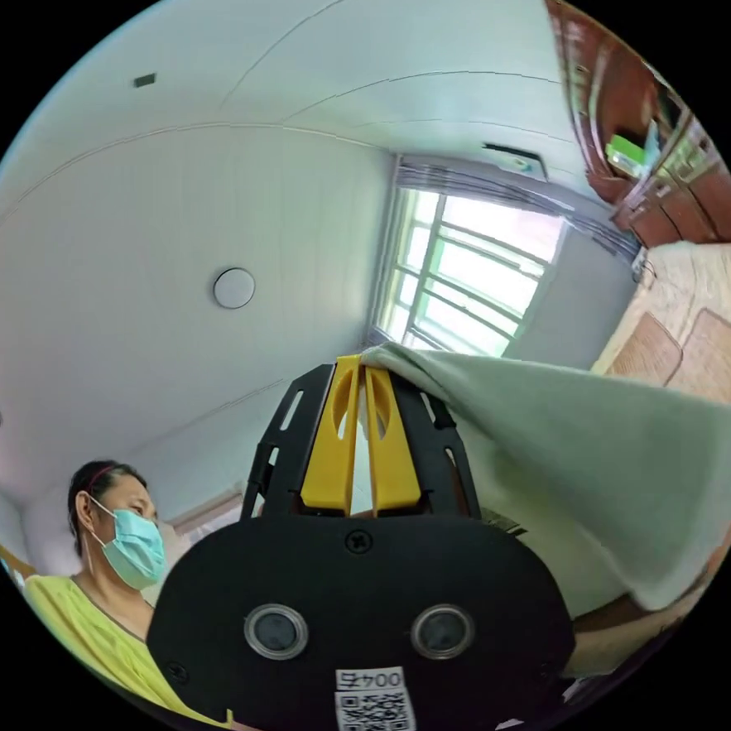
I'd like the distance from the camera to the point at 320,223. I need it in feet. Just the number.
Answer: 9.5
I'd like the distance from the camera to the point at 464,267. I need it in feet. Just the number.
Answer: 11.1
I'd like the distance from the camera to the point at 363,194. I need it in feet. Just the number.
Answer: 10.0
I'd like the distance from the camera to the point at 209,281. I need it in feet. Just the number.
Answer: 7.6
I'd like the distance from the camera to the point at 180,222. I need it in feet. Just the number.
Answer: 5.5
